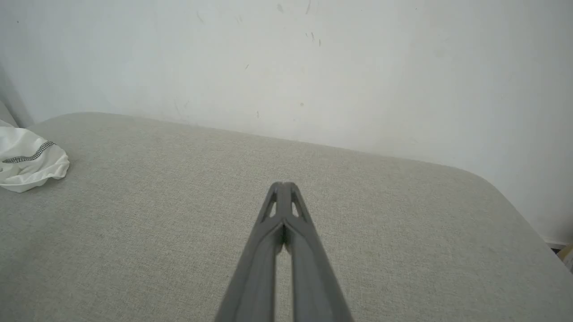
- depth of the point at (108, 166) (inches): 13.7
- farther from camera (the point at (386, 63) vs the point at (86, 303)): point at (386, 63)
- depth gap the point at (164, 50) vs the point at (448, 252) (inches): 12.6
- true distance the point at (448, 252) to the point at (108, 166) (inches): 20.0
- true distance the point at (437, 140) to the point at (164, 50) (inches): 30.3
